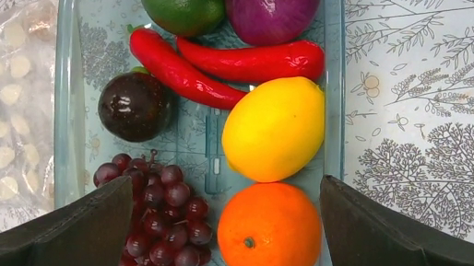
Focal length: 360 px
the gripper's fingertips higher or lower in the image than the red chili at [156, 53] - Lower
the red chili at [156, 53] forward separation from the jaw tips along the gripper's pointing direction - 7in
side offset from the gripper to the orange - Right: 1in
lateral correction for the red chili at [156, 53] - Left
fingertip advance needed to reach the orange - 1in
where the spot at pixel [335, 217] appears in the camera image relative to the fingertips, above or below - Below
